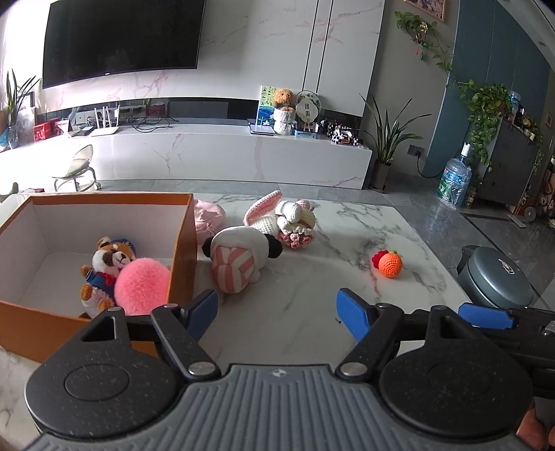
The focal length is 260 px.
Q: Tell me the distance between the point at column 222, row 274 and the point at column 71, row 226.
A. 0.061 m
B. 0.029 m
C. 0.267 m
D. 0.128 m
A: C
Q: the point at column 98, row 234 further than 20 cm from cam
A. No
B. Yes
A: B
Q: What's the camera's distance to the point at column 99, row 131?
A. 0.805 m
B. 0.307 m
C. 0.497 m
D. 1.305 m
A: D
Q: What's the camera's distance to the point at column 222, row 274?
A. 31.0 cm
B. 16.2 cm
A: A
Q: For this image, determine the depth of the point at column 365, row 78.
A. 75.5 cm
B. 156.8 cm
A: B
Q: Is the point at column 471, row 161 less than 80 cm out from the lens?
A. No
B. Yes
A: A
